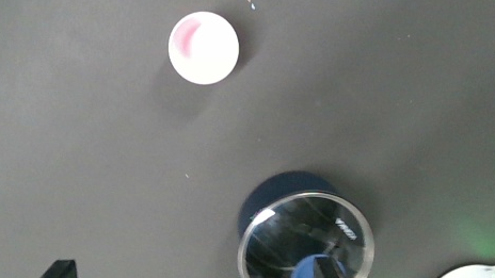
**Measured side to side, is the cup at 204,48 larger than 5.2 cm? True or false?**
true

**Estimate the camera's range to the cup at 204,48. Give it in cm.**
~49.3 cm

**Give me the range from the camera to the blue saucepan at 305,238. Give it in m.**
~0.518 m

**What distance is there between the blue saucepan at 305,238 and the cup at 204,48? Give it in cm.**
~26.6 cm

